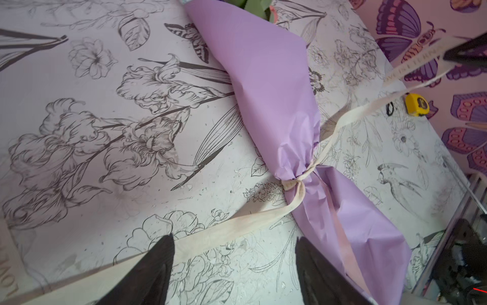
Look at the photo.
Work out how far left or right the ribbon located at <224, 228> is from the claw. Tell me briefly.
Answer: 1.1 centimeters left, roughly.
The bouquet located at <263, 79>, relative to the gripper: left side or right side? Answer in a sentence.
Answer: The answer is right.
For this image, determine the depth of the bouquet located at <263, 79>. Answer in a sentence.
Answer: Its depth is about 23.8 centimeters.
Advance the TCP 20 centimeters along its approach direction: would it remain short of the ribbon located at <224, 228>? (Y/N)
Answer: N
